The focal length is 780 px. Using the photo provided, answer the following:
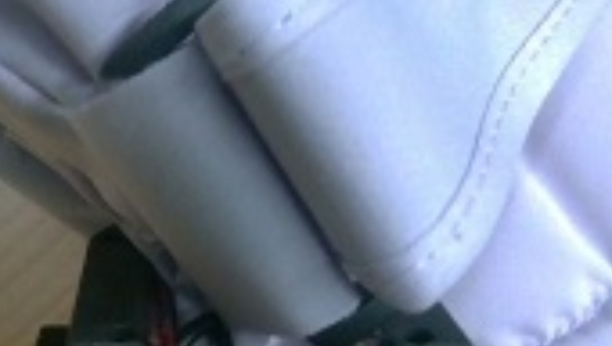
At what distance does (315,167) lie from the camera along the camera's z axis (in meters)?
0.070

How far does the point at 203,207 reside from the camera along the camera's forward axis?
71 mm

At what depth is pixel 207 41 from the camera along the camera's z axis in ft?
0.222

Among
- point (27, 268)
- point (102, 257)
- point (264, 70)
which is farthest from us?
point (27, 268)

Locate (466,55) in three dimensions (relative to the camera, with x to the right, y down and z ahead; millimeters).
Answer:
(14, -11, 79)

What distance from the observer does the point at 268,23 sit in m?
0.067

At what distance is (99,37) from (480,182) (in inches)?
1.48

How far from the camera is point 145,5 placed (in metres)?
0.071

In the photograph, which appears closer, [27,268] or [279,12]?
[279,12]

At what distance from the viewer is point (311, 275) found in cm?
7.5

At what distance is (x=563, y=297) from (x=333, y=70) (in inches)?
1.79

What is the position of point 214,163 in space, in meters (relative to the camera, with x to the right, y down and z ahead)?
(-0.008, -0.001, 0.070)

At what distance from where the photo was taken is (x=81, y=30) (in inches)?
2.70

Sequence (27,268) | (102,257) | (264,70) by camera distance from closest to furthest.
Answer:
1. (264,70)
2. (102,257)
3. (27,268)

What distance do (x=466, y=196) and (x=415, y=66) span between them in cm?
1.3

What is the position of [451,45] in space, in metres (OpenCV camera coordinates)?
(0.013, -0.012, 0.078)

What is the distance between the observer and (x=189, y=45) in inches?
2.69

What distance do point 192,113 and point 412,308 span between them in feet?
0.091

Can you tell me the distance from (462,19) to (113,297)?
0.045 m

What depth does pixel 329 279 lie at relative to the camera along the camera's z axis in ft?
0.247

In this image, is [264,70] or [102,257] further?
[102,257]

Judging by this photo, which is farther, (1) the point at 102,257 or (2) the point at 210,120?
(1) the point at 102,257
